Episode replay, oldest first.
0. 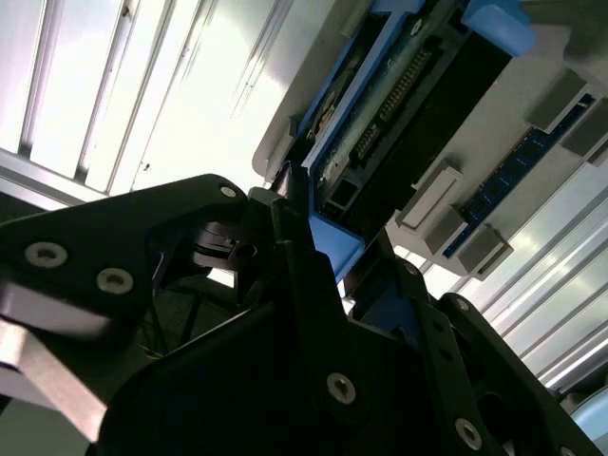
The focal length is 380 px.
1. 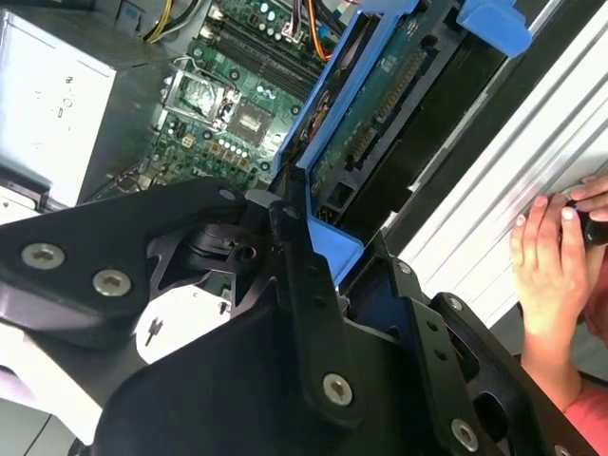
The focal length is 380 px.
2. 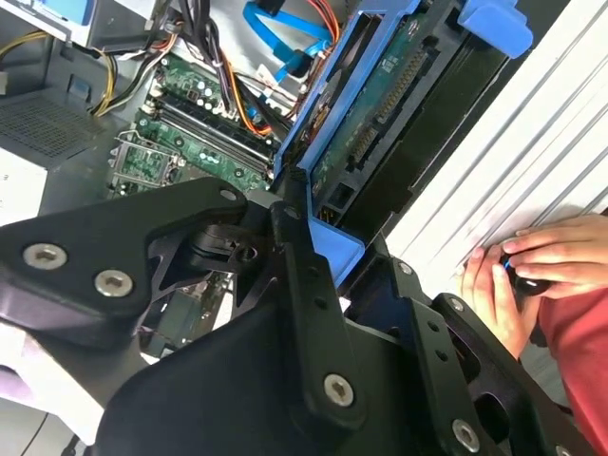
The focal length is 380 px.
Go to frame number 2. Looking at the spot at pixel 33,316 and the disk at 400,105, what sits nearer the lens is the spot at pixel 33,316.
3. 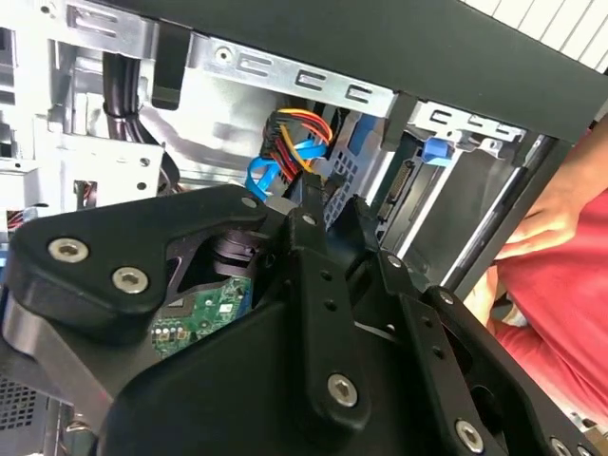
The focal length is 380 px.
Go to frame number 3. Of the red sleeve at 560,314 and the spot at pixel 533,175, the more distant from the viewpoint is the red sleeve at 560,314.
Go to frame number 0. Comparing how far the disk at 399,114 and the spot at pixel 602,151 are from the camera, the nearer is the disk at 399,114.
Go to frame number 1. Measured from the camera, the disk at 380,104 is 4.5 in away.
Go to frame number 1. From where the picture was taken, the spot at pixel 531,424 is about 3.2 in away.
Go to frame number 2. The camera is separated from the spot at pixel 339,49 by 7.3 in.
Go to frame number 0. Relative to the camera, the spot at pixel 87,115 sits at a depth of 10.2 in.
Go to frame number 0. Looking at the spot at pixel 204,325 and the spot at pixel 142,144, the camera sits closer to the spot at pixel 142,144.
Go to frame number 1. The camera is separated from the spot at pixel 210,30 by 14.8 in.
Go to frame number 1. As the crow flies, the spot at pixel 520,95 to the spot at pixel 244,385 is 10.8 in.
